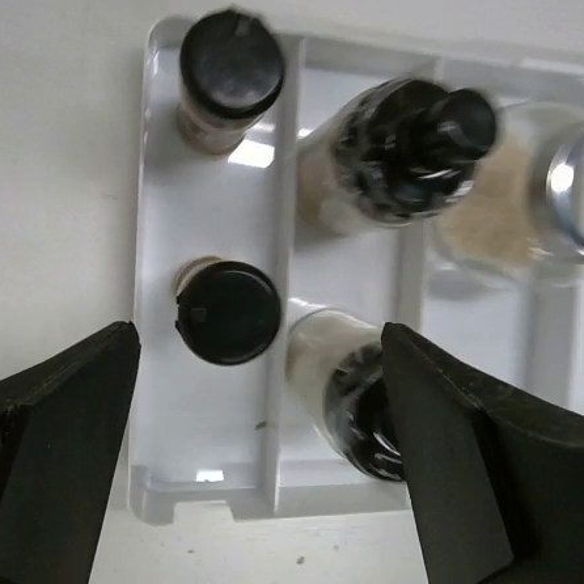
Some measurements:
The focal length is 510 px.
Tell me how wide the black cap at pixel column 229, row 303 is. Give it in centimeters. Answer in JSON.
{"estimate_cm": 3.9}
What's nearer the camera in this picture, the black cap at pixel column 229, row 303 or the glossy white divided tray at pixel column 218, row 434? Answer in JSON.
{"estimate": "black cap"}
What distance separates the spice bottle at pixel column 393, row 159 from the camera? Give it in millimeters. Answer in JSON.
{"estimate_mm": 197}
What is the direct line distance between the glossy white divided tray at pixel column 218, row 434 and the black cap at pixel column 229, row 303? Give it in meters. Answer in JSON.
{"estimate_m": 0.140}
